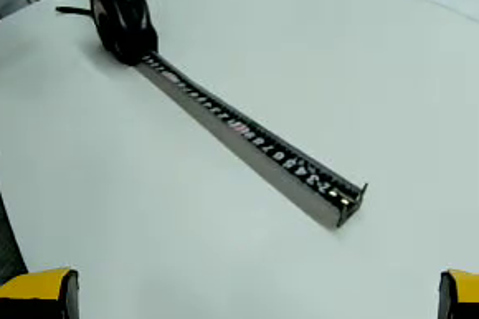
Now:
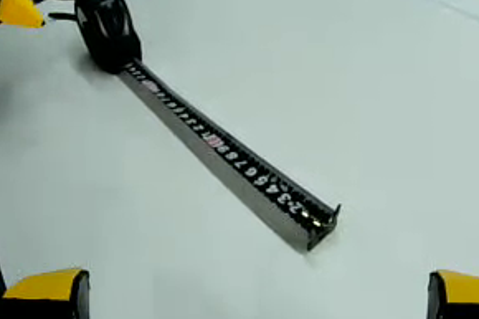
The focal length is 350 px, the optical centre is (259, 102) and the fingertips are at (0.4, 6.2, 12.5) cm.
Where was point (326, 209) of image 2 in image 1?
[353, 188]
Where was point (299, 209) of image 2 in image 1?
[328, 188]
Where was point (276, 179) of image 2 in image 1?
[304, 162]
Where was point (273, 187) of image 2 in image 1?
[301, 169]
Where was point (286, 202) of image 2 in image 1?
[315, 183]
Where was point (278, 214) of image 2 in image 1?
[306, 194]
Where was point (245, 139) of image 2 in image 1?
[268, 126]
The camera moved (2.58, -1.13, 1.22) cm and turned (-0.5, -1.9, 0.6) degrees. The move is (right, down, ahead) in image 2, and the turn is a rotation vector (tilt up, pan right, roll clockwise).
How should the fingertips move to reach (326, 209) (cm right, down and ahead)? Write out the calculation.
Match in image 1: (353, 188)
Lens distortion: small
Corrected for the turn = (353, 188) rotated by (0.5, 1.9, -0.6) degrees = (366, 185)
Shift in x = 366 − 326 = 40 px
Pixels from centre = 366 − 259 = 107 px
Depth = (focal length × move right − pixels from centre × move ahead) ÷ shift = (350 × 2.58 − 107 × 1.22) ÷ 40 = (903 − 130.54) ÷ 40 = 772.46 ÷ 40 = 19.3 cm
Right of the camera ≈ 3.8 cm
Down from the camera ≈ 6.2 cm
From the fingertips = (right, down, depth) − fingertips = (3.8, 6.2, 19.3) − (0.4, 6.2, 12.5) = (3.4, 0.0, 6.8) cm
Would closing now pinch that exact spot? no
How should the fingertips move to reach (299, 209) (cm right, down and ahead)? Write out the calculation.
Match in image 1: (328, 188)
Lens distortion: small
Corrected for the turn = (328, 188) rotated by (0.5, 1.9, -0.6) degrees = (341, 185)
Shift in x = 341 − 299 = 42 px
Pixels from centre = 341 − 259 = 82 px
Depth = (focal length × move right − pixels from centre × move ahead) ÷ shift = (350 × 2.58 − 82 × 1.22) ÷ 42 = (903 − 100.04) ÷ 42 = 802.96 ÷ 42 = 19.1 cm
Right of the camera ≈ 2.3 cm
Down from the camera ≈ 6.0 cm
From the fingertips = (right, down, depth) − fingertips = (2.3, 6.0, 19.1) − (0.4, 6.2, 12.5) = (1.9, -0.2, 6.6) cm
Would closing now pinch that exact spot? no
